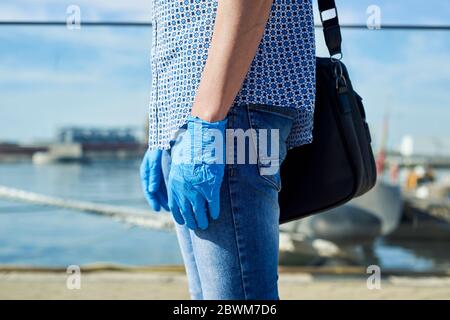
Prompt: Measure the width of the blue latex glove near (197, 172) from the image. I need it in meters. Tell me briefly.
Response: The blue latex glove near (197, 172): about 0.09 meters.

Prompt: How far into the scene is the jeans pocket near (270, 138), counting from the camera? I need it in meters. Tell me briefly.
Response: Around 1.71 meters.

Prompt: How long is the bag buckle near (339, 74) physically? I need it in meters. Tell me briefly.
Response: Looks like 0.05 meters.

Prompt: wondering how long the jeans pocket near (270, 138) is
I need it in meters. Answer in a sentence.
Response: That's around 0.15 meters.

